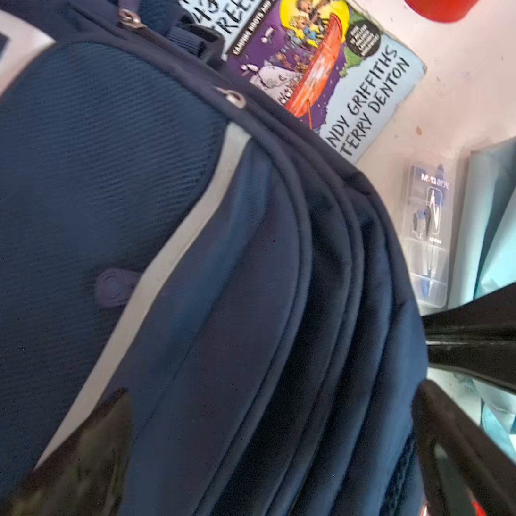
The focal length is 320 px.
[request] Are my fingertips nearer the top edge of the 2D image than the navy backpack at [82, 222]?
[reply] No.
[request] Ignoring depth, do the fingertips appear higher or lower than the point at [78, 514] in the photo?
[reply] The fingertips are higher in the photo.
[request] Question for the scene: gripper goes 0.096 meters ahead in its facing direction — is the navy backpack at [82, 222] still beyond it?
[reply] No.
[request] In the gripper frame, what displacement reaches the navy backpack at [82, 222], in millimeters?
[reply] The hand-frame displacement from the fingertips to the navy backpack at [82, 222] is 71 millimeters to the left, 34 millimeters up and 51 millimeters forward.
